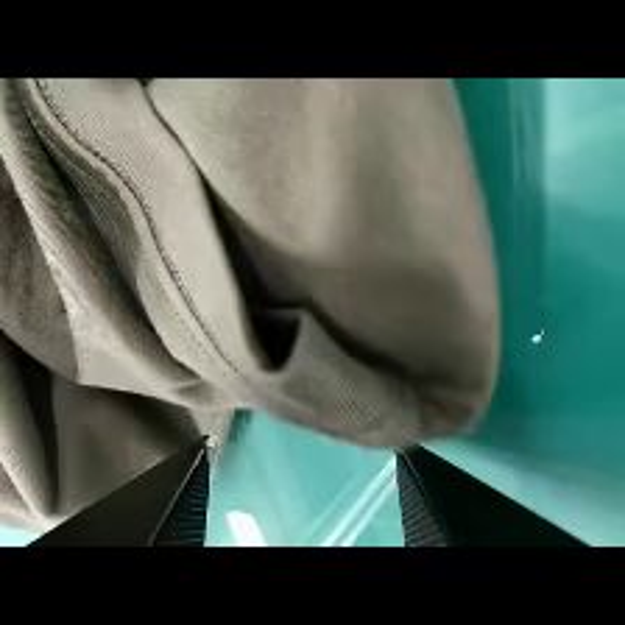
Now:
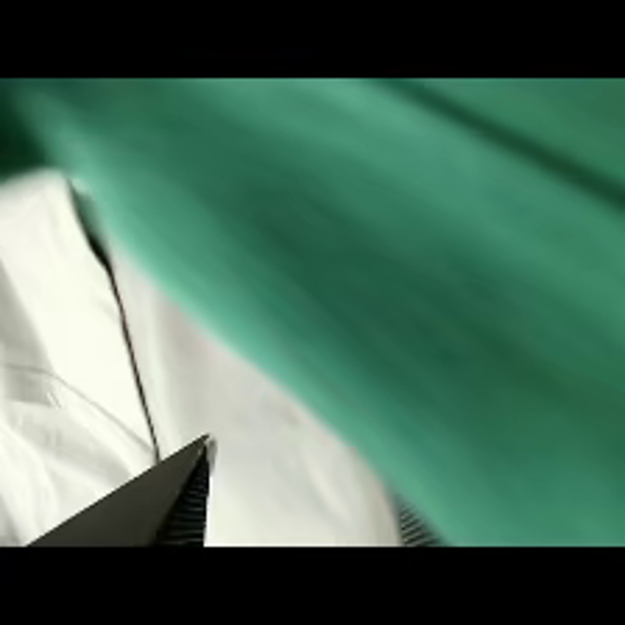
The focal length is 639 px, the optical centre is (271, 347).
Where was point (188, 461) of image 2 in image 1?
on the gripper
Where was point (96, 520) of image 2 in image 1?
on the gripper
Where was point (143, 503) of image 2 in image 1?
on the gripper
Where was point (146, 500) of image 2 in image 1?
on the gripper
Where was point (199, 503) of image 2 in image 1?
on the gripper
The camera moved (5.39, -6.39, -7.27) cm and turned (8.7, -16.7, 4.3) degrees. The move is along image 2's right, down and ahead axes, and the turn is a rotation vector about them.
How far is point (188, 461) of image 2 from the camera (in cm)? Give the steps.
Match in image 1: it moves with the camera, so can't triangulate
Estimated depth ≈ 17.4 cm
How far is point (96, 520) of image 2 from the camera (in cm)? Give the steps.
Match in image 1: it moves with the camera, so can't triangulate
Estimated depth ≈ 13.9 cm
